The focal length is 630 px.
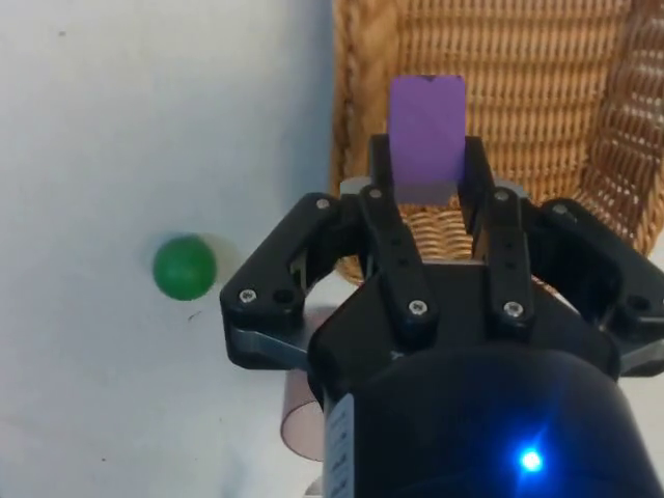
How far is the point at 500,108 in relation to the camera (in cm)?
38.1

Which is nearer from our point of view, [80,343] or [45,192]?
[45,192]

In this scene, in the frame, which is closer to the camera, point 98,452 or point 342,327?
point 342,327

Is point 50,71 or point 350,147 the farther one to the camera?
point 50,71

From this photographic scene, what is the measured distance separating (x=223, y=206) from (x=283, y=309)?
29.7 centimetres

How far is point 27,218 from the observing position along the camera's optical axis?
0.44m

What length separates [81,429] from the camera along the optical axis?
1.895ft

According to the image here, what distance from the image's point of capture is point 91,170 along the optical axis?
0.41 m

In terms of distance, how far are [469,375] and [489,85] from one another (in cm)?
29.1

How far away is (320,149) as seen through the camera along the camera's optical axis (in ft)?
1.34

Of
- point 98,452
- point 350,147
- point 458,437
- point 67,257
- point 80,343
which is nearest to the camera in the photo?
point 458,437

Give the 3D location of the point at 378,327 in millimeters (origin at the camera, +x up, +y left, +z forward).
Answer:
(-15, -10, 138)

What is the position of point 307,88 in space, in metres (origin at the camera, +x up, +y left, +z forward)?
(0.104, 0.016, 0.382)

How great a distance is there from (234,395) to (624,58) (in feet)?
1.29

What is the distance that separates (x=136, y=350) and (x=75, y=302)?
6.4cm

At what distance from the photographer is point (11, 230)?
444 millimetres

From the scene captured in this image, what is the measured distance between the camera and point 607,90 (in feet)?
1.23

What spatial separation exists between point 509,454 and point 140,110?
34.7 centimetres

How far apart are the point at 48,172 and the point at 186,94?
4.38 inches

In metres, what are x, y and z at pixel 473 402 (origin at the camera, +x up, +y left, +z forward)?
(-0.025, -0.024, 0.110)

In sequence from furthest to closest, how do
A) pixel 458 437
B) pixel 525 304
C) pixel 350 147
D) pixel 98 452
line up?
pixel 98 452, pixel 350 147, pixel 525 304, pixel 458 437

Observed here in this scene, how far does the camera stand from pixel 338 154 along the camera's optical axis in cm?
34.0

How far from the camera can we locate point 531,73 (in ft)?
1.21
